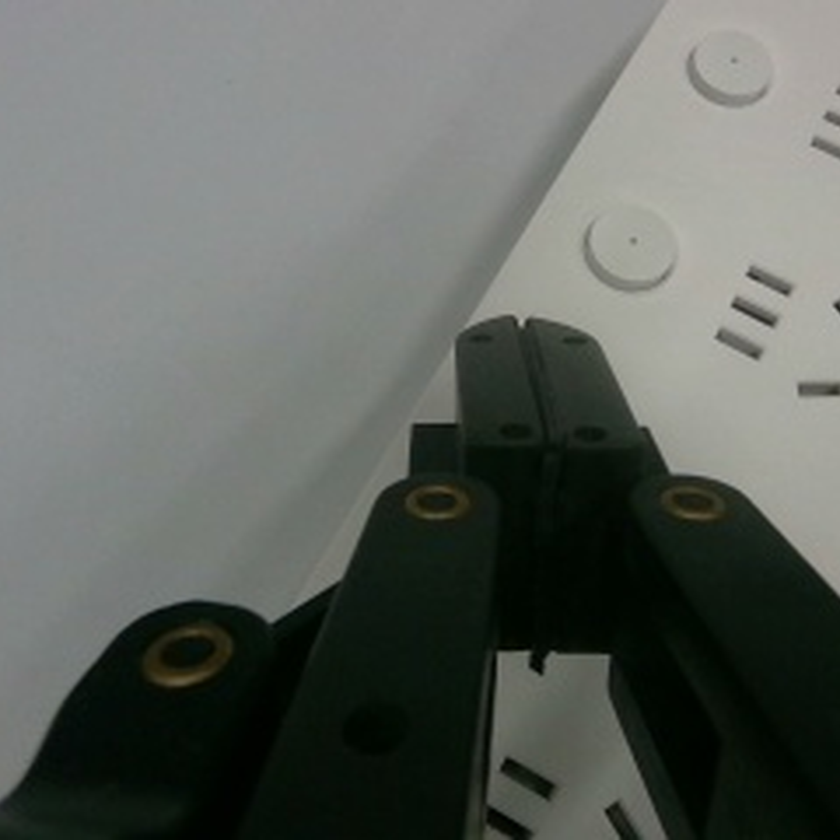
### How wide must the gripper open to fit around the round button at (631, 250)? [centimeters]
1.5 centimeters

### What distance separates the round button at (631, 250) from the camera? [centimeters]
12.5 centimeters

